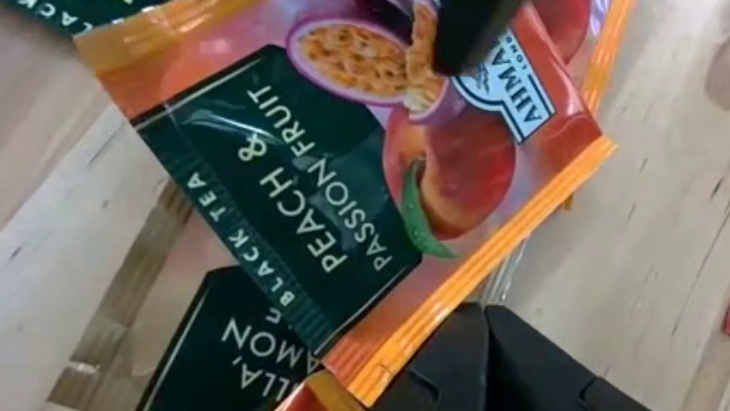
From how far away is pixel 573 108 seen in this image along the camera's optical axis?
0.11m

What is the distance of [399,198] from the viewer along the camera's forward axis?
0.09 meters

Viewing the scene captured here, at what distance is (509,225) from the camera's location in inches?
3.93

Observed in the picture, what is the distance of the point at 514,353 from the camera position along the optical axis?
80 millimetres

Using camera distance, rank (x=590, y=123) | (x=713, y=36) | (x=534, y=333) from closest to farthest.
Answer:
(x=534, y=333) < (x=590, y=123) < (x=713, y=36)

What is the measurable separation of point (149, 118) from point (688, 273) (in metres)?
0.12

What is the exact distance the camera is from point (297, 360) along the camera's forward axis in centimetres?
9.4

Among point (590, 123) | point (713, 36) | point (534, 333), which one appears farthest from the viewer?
point (713, 36)

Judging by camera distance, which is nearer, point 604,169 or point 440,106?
point 440,106

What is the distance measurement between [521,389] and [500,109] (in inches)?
2.02

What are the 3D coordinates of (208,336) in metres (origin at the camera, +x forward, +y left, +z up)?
(0.095, 0.026, -0.022)

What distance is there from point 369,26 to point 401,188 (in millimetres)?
27

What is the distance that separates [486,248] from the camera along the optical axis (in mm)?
98

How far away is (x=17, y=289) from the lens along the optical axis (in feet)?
0.30

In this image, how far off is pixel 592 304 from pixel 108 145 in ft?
0.32

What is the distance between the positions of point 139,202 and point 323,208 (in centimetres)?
3.3

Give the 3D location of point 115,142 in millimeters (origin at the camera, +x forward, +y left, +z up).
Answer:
(99, 41, 10)

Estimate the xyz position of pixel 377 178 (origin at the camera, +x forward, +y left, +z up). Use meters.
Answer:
(0.091, -0.002, 0.004)

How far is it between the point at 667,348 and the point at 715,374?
1.5cm

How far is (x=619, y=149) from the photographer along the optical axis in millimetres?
122

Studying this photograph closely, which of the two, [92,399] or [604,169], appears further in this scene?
[604,169]

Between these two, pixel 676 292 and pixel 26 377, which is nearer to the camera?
pixel 26 377

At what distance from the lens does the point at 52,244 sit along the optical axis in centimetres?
9.5
